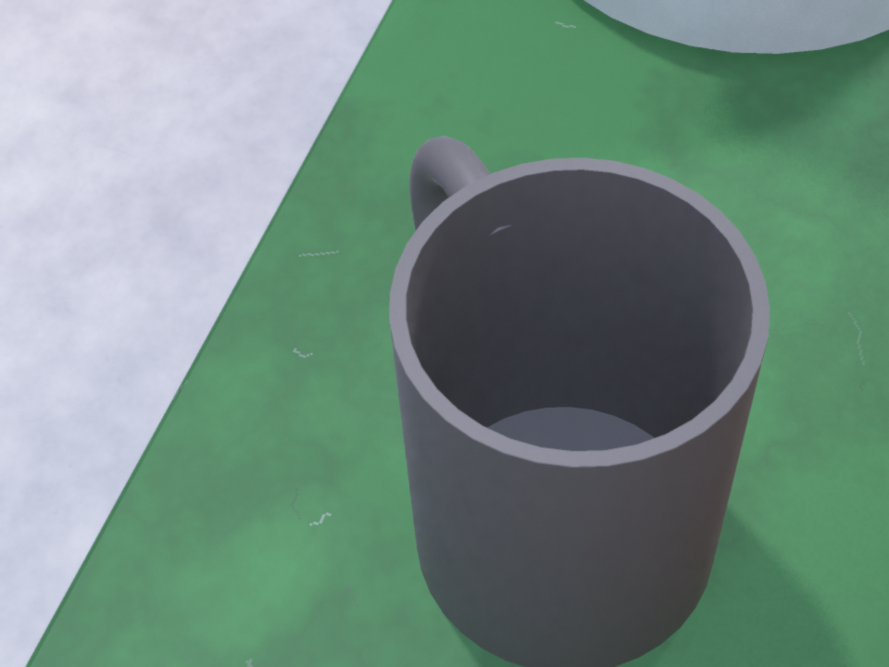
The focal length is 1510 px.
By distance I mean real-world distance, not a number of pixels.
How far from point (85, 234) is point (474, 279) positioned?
4.152 ft

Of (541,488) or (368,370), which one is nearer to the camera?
(541,488)

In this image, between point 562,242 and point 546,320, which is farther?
point 546,320

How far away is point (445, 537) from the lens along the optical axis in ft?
0.986

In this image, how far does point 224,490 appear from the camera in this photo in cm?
35.7

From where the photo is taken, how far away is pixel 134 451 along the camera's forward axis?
4.499ft

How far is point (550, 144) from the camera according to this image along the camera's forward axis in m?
0.414

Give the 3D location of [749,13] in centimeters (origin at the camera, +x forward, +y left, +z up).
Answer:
(41.3, -8.3, 8.7)

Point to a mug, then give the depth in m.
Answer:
(570,362), 0.345 m

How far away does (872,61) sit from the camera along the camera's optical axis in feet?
1.399

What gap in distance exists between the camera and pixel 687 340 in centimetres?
31.5

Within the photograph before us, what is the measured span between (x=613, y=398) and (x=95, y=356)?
114.1 centimetres

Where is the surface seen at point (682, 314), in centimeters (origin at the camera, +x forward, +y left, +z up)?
(31.1, -4.9, 0.4)

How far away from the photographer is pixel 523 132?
416 millimetres

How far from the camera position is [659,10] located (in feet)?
1.384

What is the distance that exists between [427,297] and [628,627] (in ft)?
0.267

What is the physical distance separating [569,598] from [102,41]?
1.481 meters

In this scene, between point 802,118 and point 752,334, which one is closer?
point 752,334
